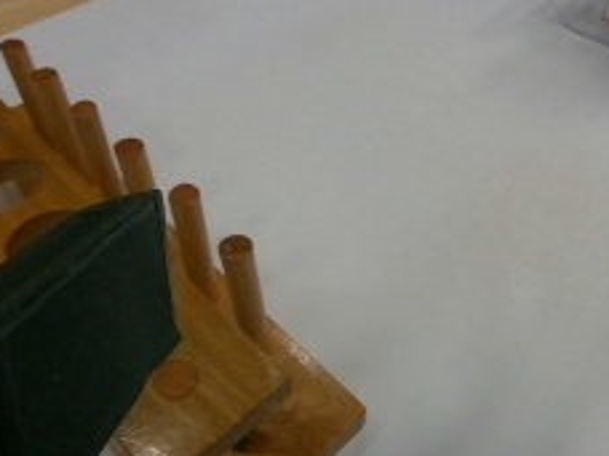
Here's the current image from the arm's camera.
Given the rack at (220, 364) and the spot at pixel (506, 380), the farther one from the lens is the spot at pixel (506, 380).
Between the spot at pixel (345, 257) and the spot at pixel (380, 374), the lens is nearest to the spot at pixel (380, 374).
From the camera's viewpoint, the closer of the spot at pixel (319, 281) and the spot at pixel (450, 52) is the spot at pixel (319, 281).
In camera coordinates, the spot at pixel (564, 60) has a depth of 36.0 cm.
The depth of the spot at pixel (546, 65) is 35.7 cm.
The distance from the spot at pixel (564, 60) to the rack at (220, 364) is 32.4 cm.
